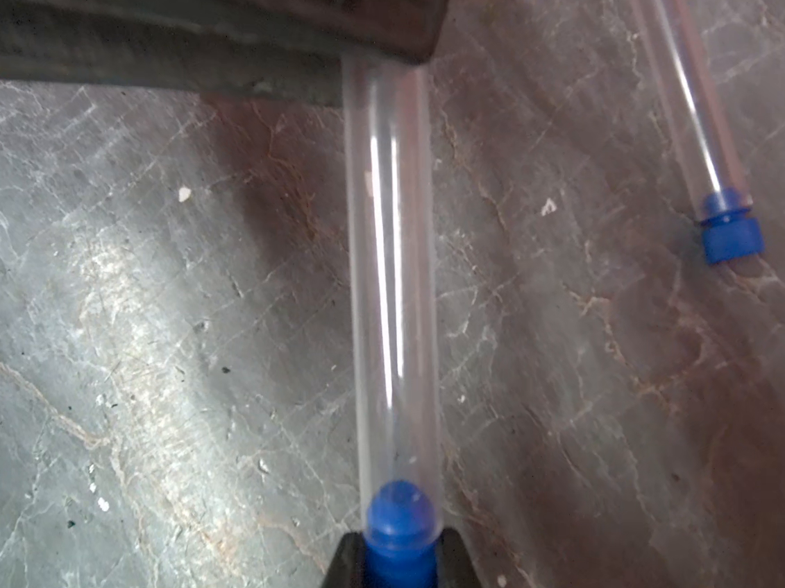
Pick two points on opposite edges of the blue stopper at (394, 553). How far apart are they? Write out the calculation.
Physical size ≈ 1.3 cm
Opposite edges: (366, 553), (434, 554)
Size in pixels = √((434 - 366)² + (554 - 553)²) = 68 px
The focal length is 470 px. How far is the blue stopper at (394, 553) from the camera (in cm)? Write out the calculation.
Depth = focal length × physical size / size in pixels = 470 × 1.3 / 68 = 9.0 cm
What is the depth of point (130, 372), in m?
0.15
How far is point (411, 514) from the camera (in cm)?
8.8
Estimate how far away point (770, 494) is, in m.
0.15
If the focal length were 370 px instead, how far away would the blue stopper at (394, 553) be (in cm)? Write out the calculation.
Depth = focal length × physical size / size in pixels = 370 × 1.3 / 68 = 7.1 cm
